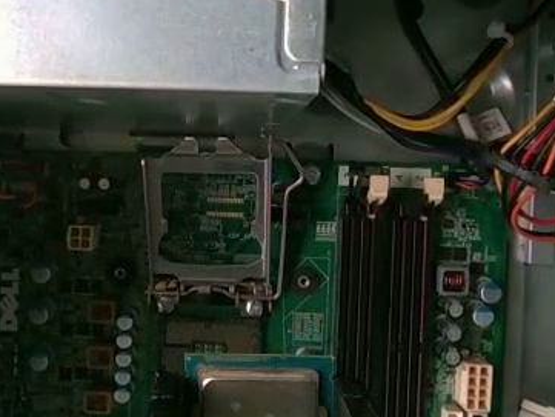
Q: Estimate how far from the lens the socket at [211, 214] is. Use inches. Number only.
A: 9.7
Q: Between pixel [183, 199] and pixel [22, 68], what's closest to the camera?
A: pixel [22, 68]
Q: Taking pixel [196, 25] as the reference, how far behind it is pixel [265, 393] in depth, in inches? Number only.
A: 2.0
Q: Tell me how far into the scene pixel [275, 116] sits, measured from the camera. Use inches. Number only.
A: 5.9
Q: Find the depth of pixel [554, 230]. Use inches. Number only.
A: 10.0
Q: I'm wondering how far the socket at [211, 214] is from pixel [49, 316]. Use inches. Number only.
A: 3.1
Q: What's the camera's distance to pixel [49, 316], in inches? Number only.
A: 9.6
